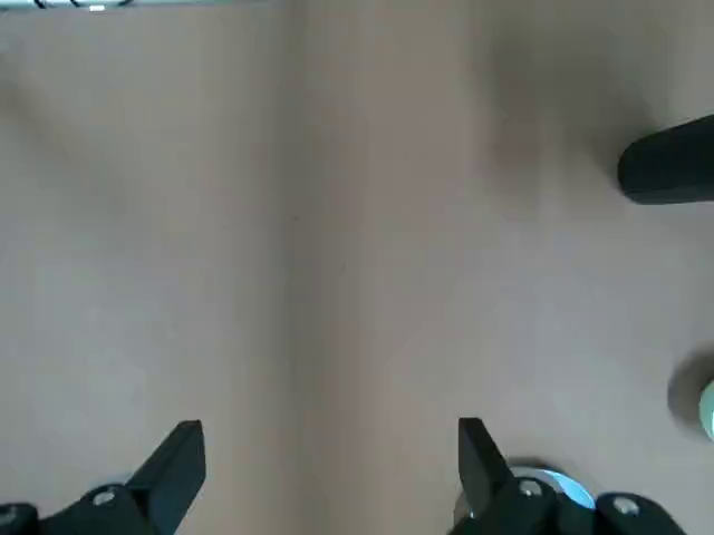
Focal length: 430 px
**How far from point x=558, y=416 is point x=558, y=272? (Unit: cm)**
21.7 centimeters.

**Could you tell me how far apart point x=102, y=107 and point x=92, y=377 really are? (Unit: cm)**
39.5 centimeters.

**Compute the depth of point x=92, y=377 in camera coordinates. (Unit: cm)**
64.2 centimeters.

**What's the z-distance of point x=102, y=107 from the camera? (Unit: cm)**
60.8 centimeters.

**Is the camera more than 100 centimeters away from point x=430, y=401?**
No.

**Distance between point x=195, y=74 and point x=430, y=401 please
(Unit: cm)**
58.0 centimeters.

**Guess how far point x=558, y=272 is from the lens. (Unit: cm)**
62.2 centimeters.

